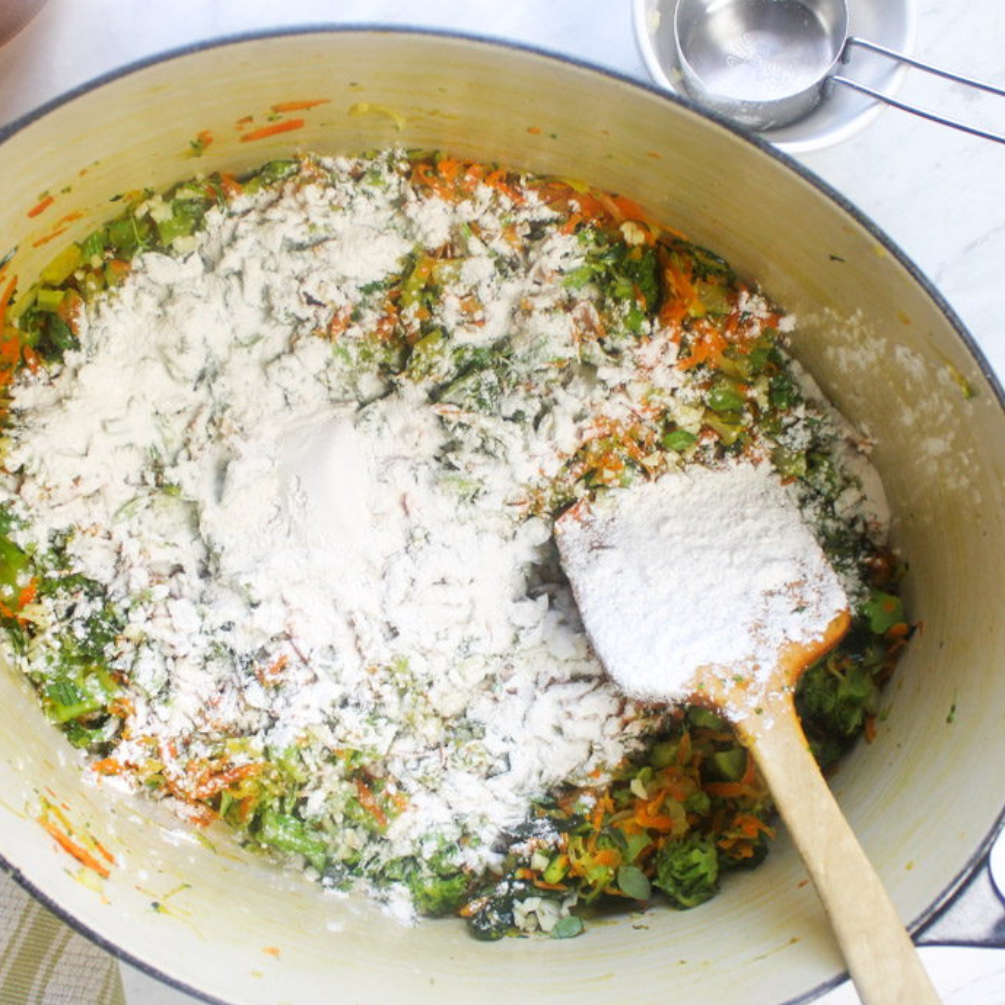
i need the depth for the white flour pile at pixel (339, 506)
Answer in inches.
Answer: 16.0 inches
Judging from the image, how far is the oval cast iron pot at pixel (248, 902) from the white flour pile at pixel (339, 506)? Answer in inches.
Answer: 4.7 inches
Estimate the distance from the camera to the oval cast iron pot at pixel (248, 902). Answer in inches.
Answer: 16.5 inches
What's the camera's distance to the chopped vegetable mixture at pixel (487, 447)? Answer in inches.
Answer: 16.4 inches
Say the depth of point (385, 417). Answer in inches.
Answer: 16.4 inches
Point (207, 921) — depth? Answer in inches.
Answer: 16.1 inches
